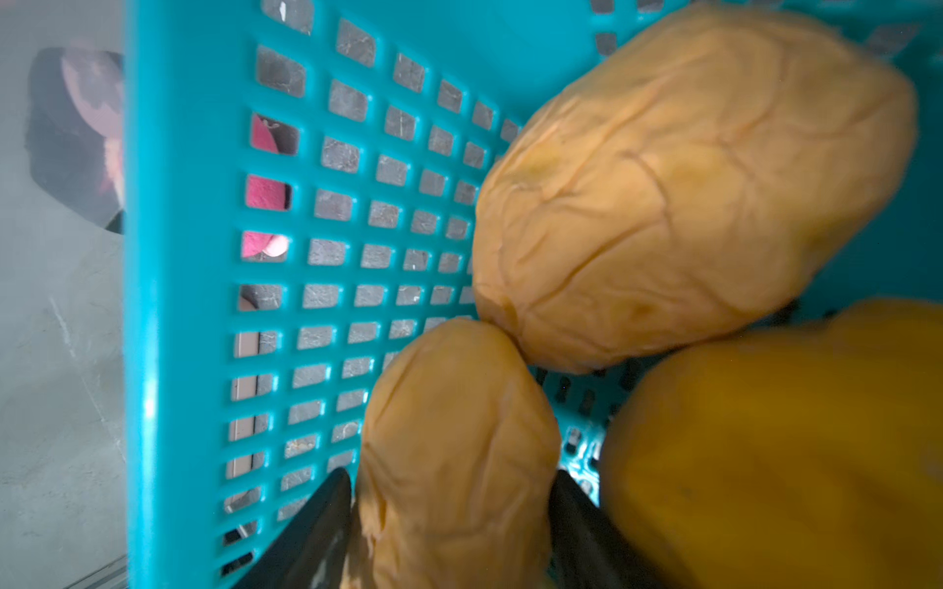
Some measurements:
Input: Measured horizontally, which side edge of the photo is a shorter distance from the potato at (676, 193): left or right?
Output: Right
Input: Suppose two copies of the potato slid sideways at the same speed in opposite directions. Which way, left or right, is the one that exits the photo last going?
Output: Left
